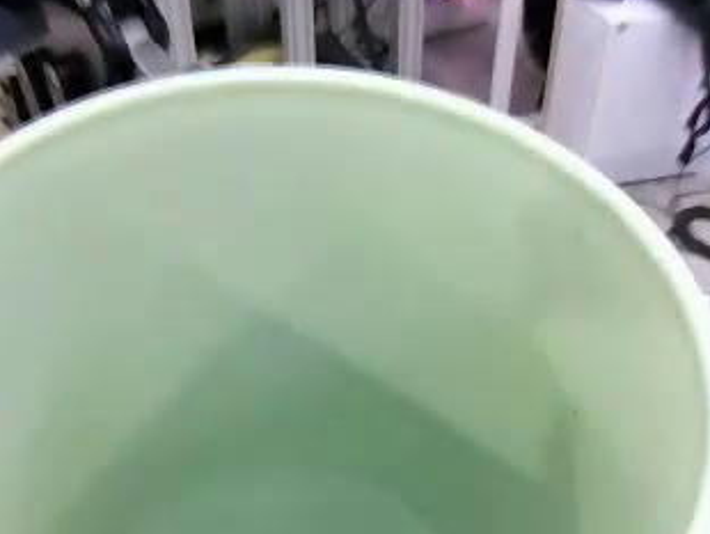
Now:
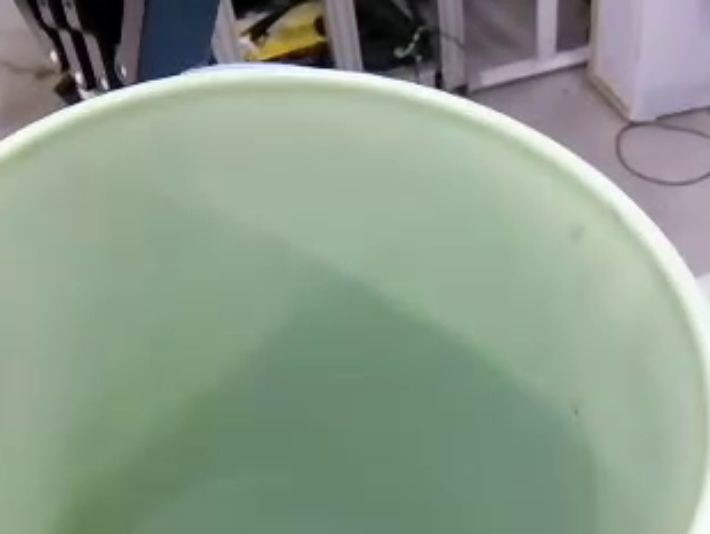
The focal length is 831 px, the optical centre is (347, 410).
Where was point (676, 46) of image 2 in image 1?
[631, 114]
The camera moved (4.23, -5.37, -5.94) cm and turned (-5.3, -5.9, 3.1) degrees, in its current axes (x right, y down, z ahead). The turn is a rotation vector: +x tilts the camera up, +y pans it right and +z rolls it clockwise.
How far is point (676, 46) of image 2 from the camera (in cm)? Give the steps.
Same point in image 1: (631, 114)
Lens distortion: too large to triangulate
Estimated depth ≈ 178.7 cm
